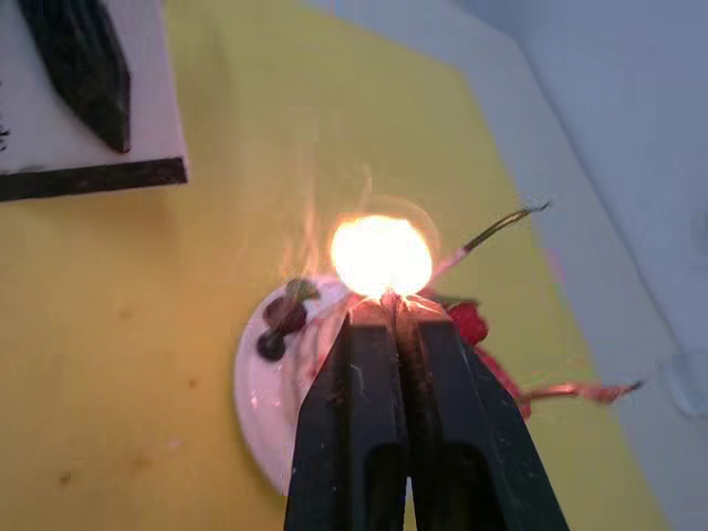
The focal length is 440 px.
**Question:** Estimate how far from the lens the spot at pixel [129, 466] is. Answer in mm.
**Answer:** approx. 158mm

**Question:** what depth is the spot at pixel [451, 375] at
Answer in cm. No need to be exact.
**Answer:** approx. 7cm

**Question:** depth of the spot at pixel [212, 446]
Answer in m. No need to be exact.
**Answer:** approx. 0.18m

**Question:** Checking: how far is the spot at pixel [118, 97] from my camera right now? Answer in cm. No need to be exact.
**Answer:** approx. 16cm

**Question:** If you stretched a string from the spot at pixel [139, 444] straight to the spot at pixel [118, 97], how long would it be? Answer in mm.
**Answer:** approx. 130mm

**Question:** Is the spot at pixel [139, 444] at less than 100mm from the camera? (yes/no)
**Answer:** no

